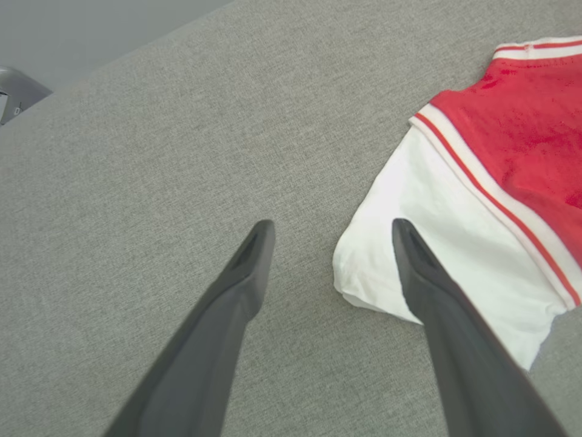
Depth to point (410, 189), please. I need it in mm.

around 182 mm

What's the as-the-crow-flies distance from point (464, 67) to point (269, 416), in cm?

around 26.5 cm

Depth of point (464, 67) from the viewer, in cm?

around 19.4 cm

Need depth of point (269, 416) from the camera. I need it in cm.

around 18.1 cm

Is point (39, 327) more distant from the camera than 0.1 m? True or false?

true

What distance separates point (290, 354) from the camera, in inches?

around 7.2 in

